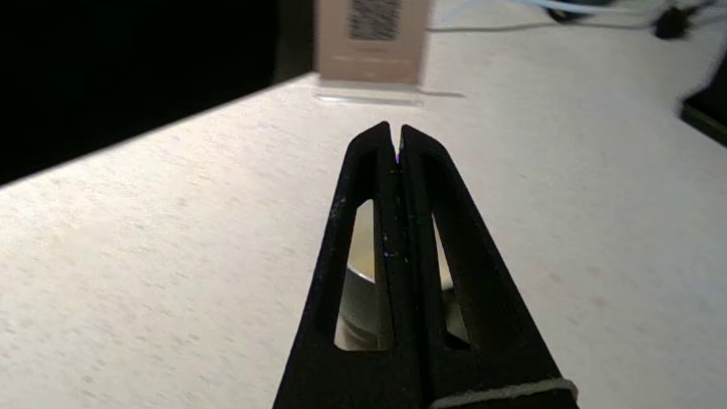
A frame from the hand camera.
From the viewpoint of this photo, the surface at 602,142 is 23.1 inches away.
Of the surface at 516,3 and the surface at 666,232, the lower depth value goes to the surface at 666,232.
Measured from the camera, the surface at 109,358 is 16.2 inches away.
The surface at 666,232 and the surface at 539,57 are 9.5 inches apart.
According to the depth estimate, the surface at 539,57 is 26.6 inches from the camera.
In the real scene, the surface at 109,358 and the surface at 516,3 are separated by 22.9 inches, point to point.
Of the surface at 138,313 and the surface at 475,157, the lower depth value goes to the surface at 138,313.
